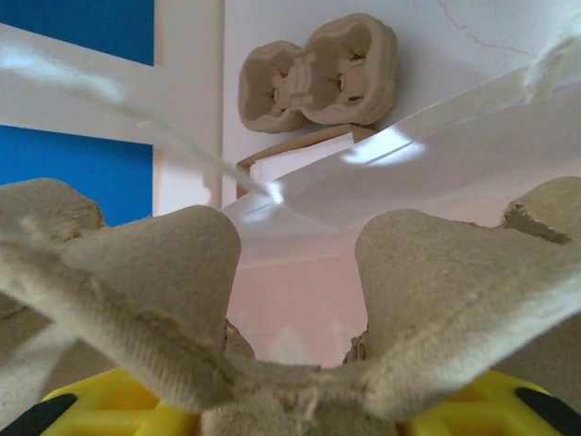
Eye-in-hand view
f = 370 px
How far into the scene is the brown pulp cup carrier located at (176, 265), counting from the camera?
around 65 mm
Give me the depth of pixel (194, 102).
around 632 mm
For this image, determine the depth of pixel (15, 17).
around 454 mm
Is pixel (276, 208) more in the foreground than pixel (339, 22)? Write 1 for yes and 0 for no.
0
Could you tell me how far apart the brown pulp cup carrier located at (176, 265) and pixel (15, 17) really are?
around 571 mm
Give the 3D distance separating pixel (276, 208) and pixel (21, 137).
around 340 mm
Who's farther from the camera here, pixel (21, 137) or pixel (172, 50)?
pixel (172, 50)
